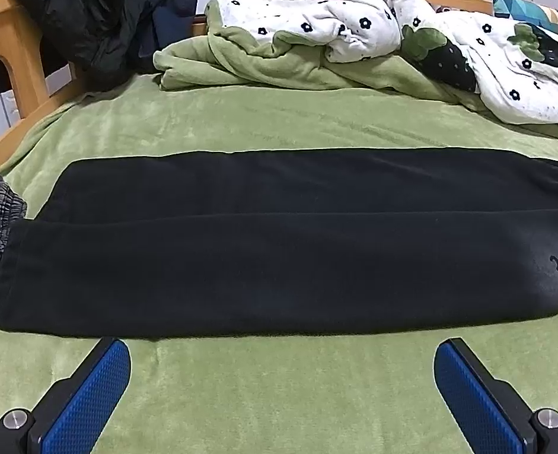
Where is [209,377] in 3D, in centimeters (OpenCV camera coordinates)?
(-5.8, 12.4, 28.1)

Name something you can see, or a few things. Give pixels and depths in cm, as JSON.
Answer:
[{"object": "green bed cover", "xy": [290, 448], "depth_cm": 23.4}]

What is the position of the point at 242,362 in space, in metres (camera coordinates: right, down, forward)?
(-0.031, 0.114, 0.293)

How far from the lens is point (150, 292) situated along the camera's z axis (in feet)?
1.108

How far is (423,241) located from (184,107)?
0.570 metres

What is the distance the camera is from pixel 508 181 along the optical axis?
1.640ft

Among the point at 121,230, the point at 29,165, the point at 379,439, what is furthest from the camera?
the point at 29,165

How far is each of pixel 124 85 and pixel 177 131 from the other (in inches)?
15.51

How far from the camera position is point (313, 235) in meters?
0.380

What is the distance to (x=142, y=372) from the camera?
0.281m

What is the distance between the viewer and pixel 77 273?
0.346 metres

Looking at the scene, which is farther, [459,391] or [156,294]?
[156,294]

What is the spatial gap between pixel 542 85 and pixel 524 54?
0.093 m

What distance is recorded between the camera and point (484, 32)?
0.719m

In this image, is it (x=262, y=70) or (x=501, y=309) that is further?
(x=262, y=70)

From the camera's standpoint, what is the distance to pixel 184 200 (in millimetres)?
462

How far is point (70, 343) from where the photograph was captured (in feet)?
0.980

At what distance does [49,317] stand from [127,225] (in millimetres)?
142
